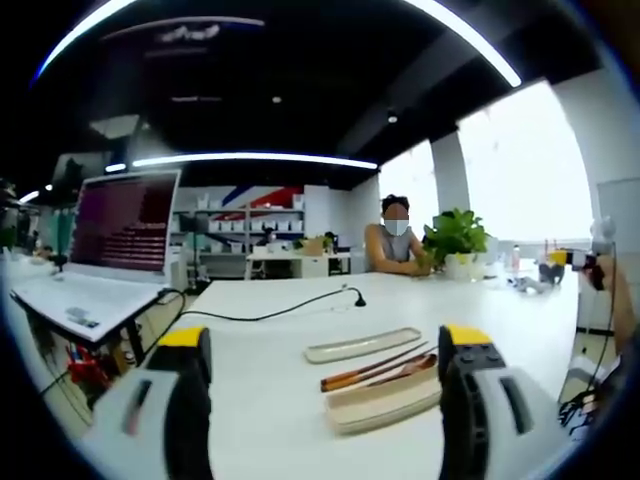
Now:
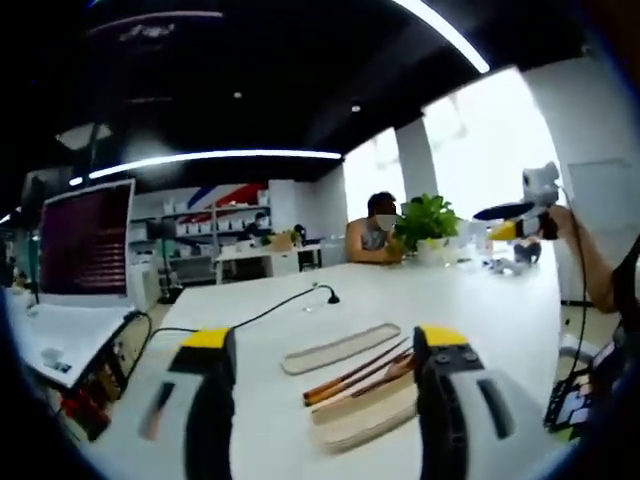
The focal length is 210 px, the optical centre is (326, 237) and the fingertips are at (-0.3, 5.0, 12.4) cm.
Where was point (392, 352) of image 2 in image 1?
[410, 353]
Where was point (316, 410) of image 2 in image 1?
[332, 396]
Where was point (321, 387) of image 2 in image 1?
[339, 376]
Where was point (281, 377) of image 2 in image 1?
[302, 365]
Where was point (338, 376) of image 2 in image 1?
[356, 369]
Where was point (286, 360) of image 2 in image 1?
[309, 350]
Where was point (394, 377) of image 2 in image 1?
[409, 374]
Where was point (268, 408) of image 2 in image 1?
[286, 391]
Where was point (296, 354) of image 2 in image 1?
[319, 346]
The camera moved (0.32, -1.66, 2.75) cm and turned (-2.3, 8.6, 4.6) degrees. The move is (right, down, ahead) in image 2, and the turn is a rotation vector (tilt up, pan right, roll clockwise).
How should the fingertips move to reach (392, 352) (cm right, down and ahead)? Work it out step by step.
In image 1: (410, 353)
Lens distortion: large, but it has little effect on this depth
Corrected for the turn = (410, 353) rotated by (2.3, -8.6, -4.6) degrees = (382, 332)
Shift in y = 332 - 352 = -20 px
Pixels from centre = 332 - 237 = 95 px
Depth = (focal length · move down - pixels from centre · move ahead) / shift = (210 · (-1.66) - 95 · 2.75) / (-20) = (-348.6 - 261.25) / (-20) = -609.85 / (-20) = 30.5 cm
Right of the camera ≈ 11.3 cm
Down from the camera ≈ 19.5 cm
Offset = (right, down, depth) - fingertips = (11.3, 19.5, 30.5) - (-0.3, 5.0, 12.4) = (11.6, 14.5, 18.1) cm
Would the fingertips close on that exact spot? no
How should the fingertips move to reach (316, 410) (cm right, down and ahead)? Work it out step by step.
In image 1: (332, 396)
Lens distortion: too large to triangulate
Estimated depth ≈ 18.8 cm
Right of the camera ≈ -1.2 cm
Down from the camera ≈ 20.7 cm
Offset = (right, down, depth) - fingertips = (-1.2, 20.7, 18.8) - (-0.3, 5.0, 12.4) = (-0.9, 15.7, 6.4) cm
Would the fingertips close on that exact spot? no
